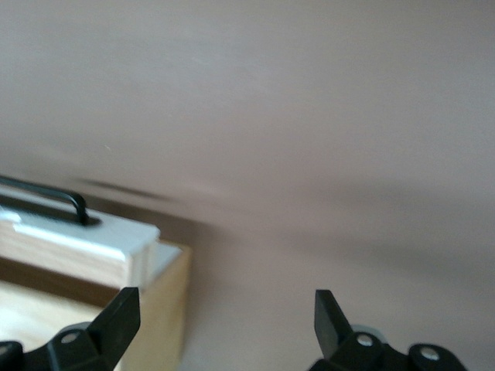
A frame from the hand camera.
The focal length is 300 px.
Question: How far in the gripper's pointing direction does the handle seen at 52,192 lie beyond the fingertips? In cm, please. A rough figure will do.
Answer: Roughly 20 centimeters.

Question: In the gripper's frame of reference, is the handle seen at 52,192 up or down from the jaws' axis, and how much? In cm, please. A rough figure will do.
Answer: 3 centimeters up.

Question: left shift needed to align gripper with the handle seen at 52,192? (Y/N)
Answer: Y.

